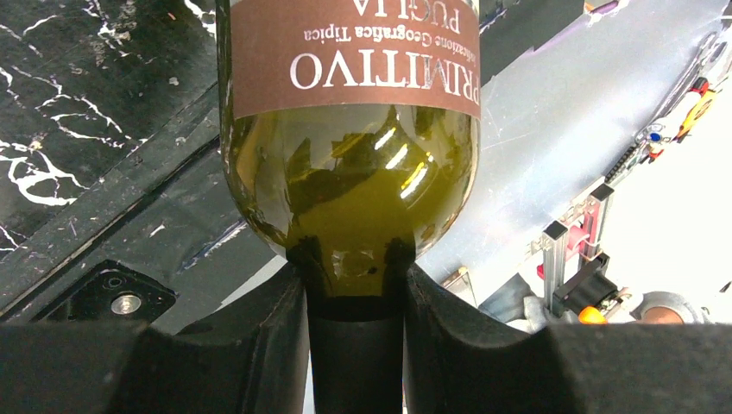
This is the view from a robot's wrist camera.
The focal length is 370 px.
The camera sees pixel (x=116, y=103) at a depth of 21.0 centimeters.
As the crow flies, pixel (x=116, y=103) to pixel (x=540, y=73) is 38.3 centimeters.
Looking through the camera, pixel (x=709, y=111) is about 68.5 centimeters away.
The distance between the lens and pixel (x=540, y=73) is 38.9 centimeters.
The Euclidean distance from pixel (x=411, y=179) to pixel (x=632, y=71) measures 55.5 centimeters.
